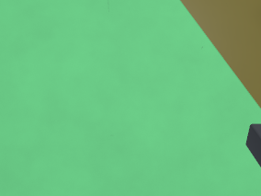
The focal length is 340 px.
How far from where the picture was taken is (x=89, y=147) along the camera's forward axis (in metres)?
0.328

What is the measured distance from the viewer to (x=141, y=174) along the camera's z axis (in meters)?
0.330

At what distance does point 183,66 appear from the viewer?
0.356m

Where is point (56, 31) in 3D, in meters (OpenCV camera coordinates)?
(-0.076, -0.067, 0.345)

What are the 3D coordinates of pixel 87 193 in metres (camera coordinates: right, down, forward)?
(-0.040, 0.090, 0.319)

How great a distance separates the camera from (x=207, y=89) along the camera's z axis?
0.355 meters

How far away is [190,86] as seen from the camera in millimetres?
353

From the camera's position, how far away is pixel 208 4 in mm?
1371

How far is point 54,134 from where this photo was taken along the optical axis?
0.325 meters

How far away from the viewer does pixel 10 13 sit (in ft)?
1.123

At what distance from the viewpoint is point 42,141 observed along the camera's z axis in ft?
1.059

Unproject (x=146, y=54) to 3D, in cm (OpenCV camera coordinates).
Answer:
(1.6, -4.4, 35.3)
